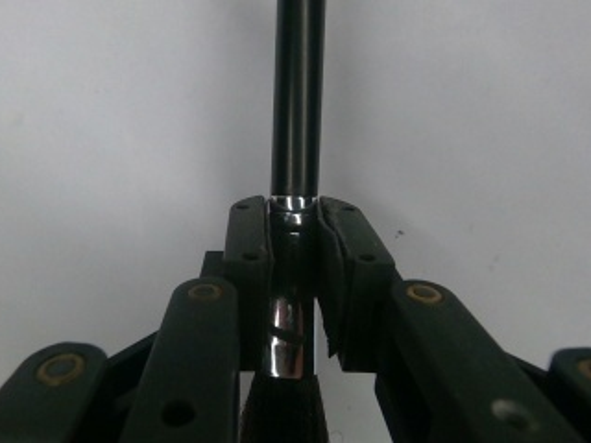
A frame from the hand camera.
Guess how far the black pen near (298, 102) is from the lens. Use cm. Approx. 8.2 cm
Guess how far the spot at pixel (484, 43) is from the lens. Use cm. Approx. 13.5 cm
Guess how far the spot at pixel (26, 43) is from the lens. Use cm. Approx. 12.1 cm
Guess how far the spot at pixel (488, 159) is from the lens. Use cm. Approx. 13.8 cm
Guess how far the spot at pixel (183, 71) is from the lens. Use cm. Approx. 12.6 cm
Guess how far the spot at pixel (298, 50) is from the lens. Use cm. Approx. 8.1 cm
